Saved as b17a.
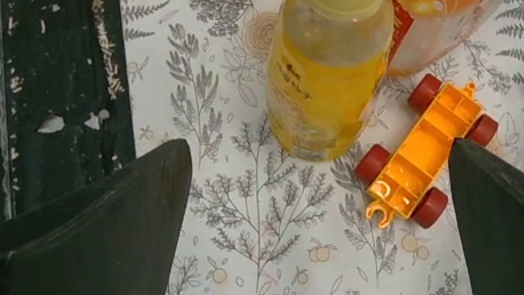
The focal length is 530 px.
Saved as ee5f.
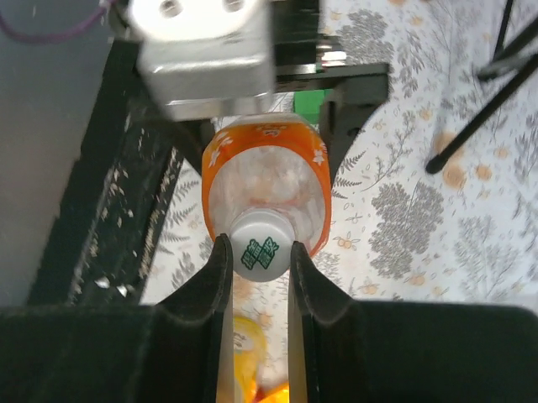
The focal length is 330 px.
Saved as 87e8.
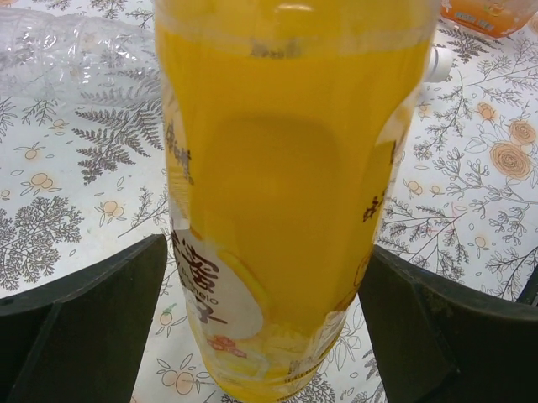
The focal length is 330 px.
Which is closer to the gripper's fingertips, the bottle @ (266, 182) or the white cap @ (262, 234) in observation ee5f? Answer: The white cap.
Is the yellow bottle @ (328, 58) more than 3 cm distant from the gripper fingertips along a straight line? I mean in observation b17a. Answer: Yes.
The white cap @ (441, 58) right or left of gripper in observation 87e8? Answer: Right.
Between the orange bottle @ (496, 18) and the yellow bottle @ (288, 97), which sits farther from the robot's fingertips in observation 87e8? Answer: The orange bottle.
